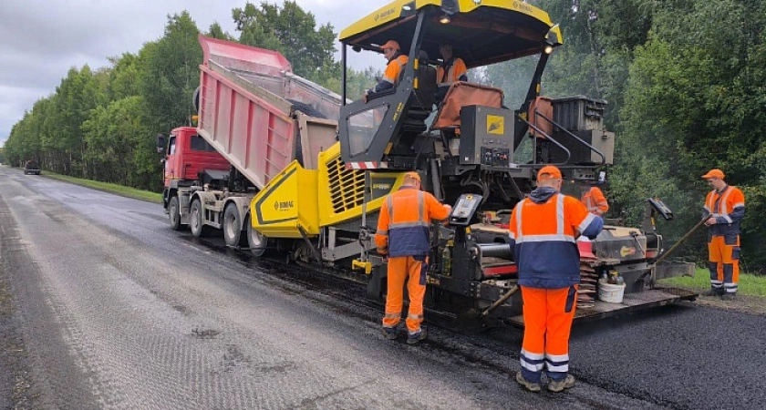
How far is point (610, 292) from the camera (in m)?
4.59
